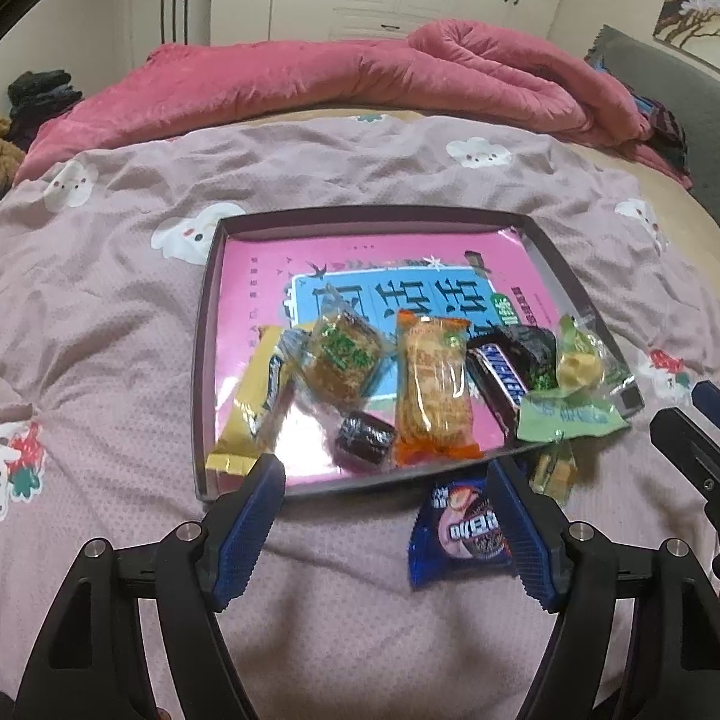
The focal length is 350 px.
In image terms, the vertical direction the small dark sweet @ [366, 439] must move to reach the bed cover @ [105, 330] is up.
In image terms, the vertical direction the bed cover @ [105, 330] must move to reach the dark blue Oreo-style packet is down.
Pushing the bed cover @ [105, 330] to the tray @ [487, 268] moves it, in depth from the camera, farther
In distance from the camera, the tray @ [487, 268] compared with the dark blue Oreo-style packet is farther.
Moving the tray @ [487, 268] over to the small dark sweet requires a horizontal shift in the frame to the left.
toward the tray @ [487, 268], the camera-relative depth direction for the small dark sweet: farther
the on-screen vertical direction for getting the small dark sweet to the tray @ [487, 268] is up
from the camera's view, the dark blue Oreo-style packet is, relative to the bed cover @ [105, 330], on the right.
